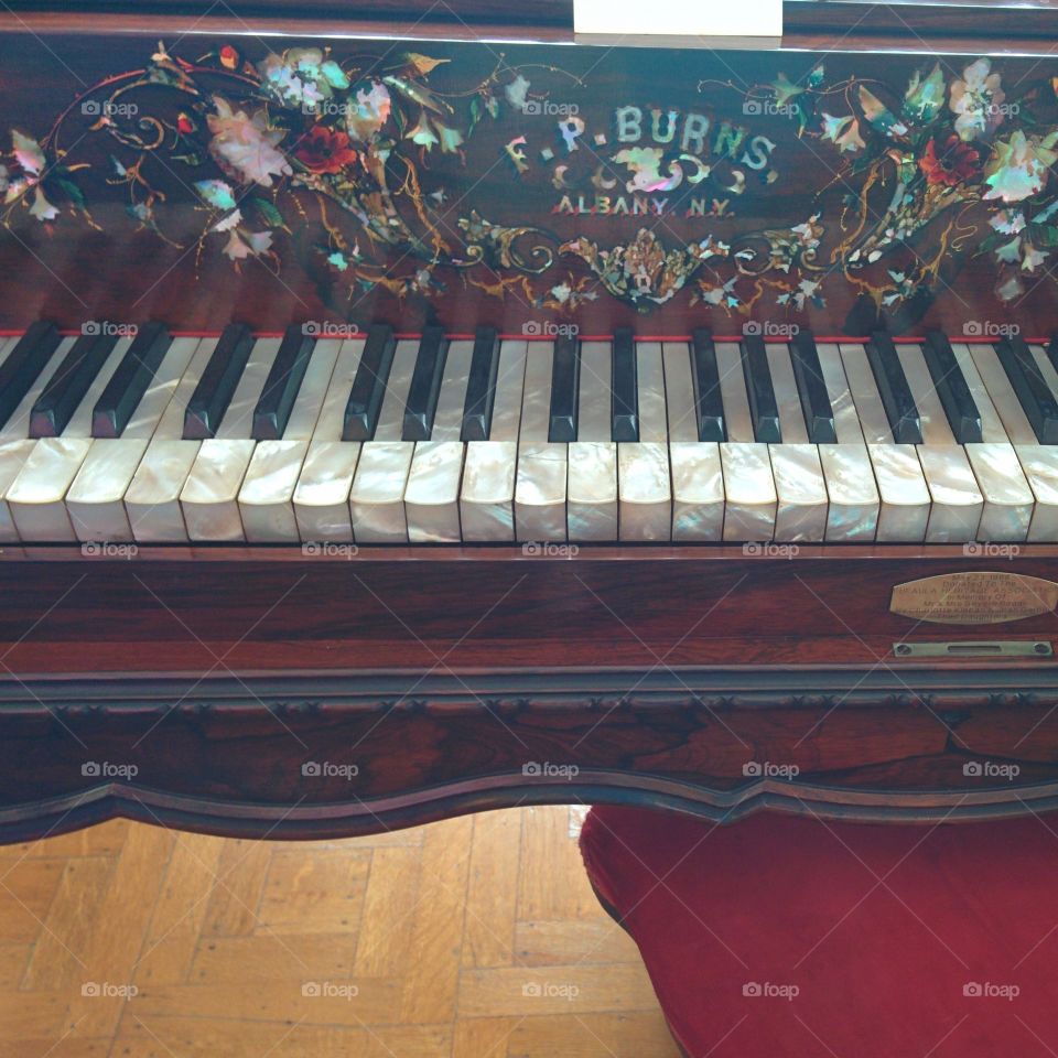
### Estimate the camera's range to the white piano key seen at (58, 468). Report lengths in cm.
74.1 centimeters

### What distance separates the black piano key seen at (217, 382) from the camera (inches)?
30.5 inches

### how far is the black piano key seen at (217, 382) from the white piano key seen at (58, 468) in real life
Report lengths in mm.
78 millimeters

